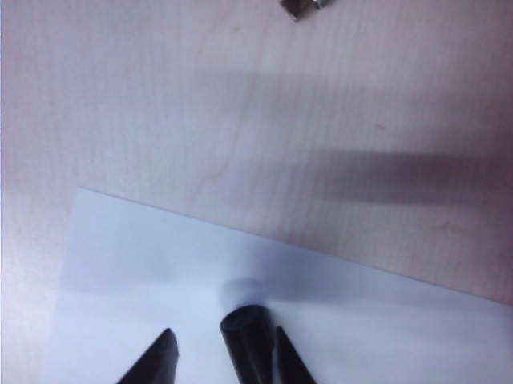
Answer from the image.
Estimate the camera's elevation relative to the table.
11.6 cm
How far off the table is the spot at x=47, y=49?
0.0 cm
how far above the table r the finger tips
2.8 cm
